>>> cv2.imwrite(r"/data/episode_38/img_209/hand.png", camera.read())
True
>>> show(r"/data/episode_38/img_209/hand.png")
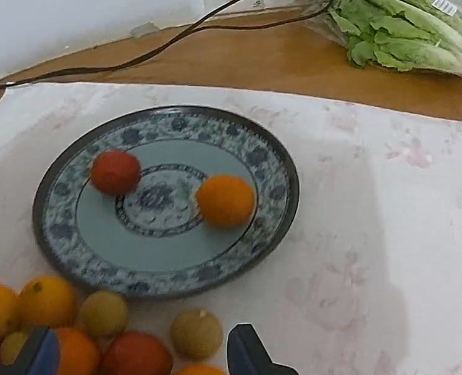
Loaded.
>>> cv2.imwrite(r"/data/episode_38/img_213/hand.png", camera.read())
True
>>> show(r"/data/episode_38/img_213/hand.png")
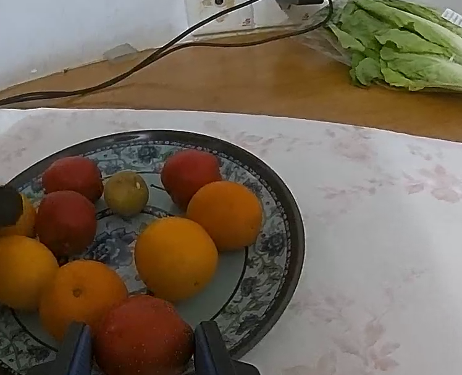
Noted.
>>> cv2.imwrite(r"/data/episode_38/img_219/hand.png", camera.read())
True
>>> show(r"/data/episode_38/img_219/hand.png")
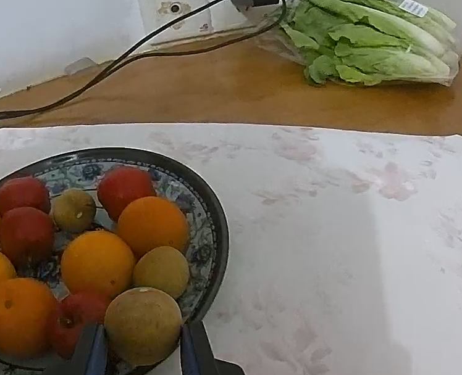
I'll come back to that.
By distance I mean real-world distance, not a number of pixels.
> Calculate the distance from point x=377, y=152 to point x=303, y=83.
132 mm
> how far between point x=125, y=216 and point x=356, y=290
116 mm
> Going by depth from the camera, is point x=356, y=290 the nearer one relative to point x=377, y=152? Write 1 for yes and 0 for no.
1
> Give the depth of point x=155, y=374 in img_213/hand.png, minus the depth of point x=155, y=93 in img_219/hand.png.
-258 mm
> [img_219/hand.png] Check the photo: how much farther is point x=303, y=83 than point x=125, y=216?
188 mm
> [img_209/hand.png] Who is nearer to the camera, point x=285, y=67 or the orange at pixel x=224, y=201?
the orange at pixel x=224, y=201
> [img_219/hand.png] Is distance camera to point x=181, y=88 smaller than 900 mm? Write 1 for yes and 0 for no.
1
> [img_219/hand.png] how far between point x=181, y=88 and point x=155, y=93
26 mm
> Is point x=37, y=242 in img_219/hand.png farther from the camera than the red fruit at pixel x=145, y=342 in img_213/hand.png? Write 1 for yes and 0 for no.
1
